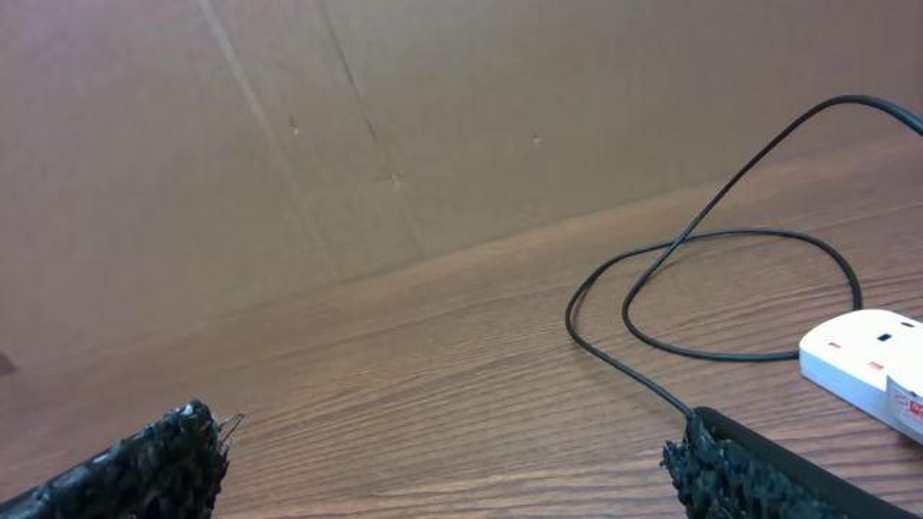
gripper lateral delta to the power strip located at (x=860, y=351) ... Right by 230 millimetres
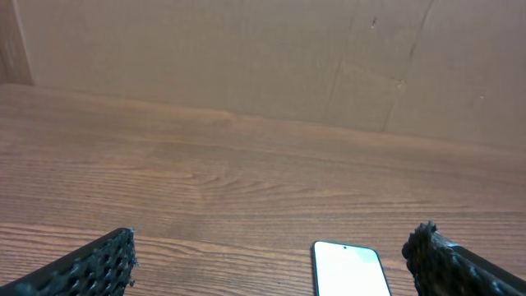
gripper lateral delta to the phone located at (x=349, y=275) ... Right by 90 millimetres
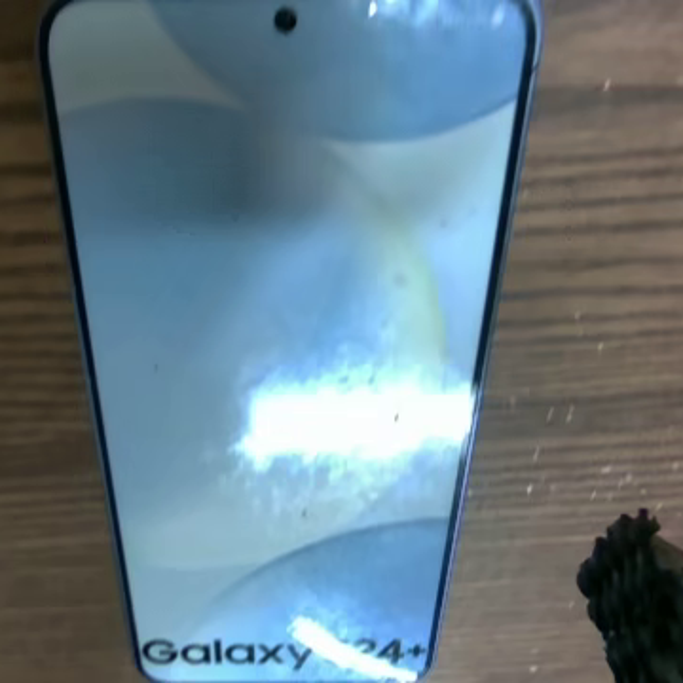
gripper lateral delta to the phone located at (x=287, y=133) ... Right by 5 millimetres
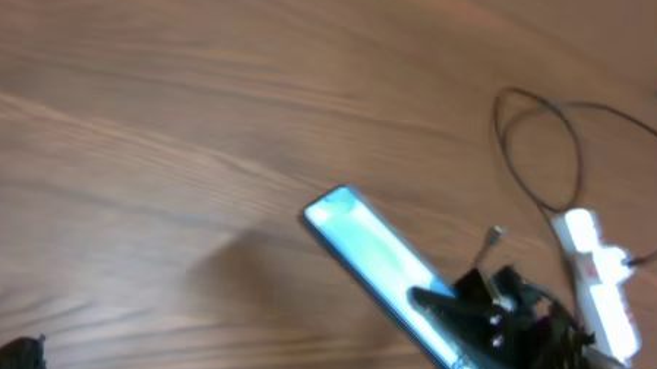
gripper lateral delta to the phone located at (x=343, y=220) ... Right by 44 millimetres
